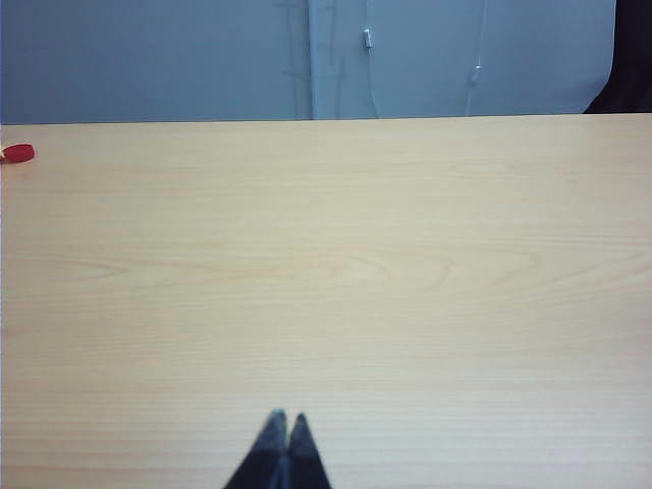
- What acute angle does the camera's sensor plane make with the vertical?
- 33°.
